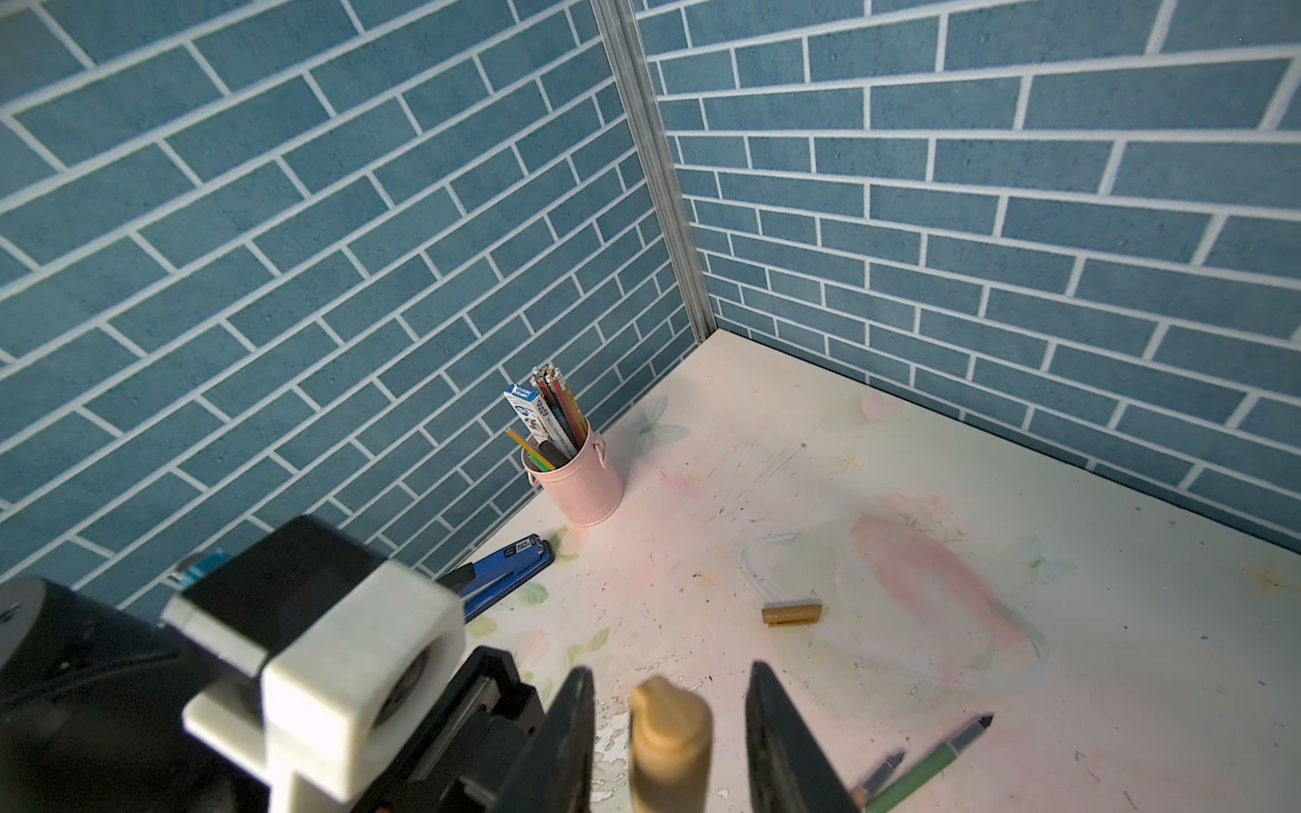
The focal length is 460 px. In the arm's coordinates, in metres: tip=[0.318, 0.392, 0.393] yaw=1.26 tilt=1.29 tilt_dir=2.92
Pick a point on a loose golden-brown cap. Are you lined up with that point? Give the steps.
Loose golden-brown cap: pixel (792, 615)
Going straight down, the gripper lands: below the picture
Offset right in the picture: about 0.028 m
Offset up in the picture: about 0.173 m
Picture right, in the arm's axes = (cos(yaw), sin(yaw)) = (cos(1.26), sin(1.26)) = (0.306, 0.952)
Picture up, in the arm's axes = (-sin(yaw), cos(yaw)) = (-0.952, 0.306)
Move = offset right * picture right + offset up * picture up = 0.028 * (0.306, 0.952) + 0.173 * (-0.952, 0.306) = (-0.156, 0.080) m
New position = tip + move = (0.318, 0.392) + (-0.156, 0.080) = (0.162, 0.472) m
Length of the move = sqrt((-0.156)^2 + 0.080^2) = 0.175 m
Lined up (within 0.02 m)? 0.175 >= 0.02, so no
